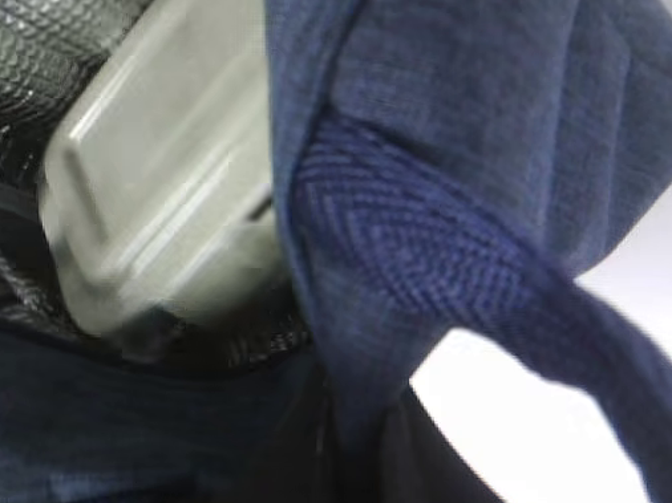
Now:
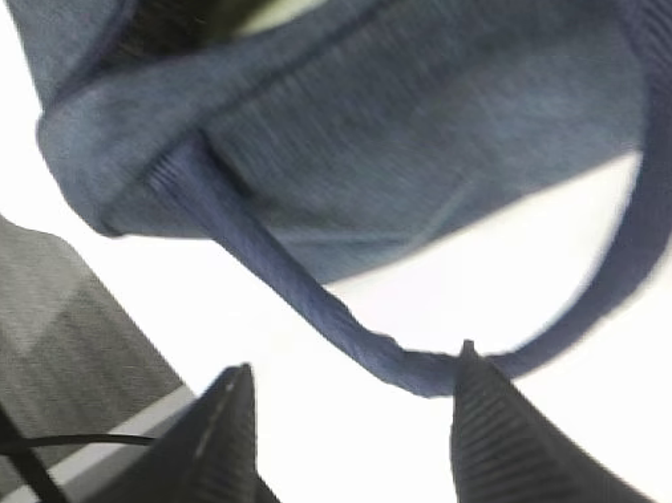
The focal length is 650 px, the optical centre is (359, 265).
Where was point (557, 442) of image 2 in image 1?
on the gripper
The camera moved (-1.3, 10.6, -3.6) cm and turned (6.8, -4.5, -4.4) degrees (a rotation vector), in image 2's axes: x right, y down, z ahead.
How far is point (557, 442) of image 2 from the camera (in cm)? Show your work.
Same point in image 1: it moves with the camera, so can't triangulate
Depth by eye ≈ 8.9 cm
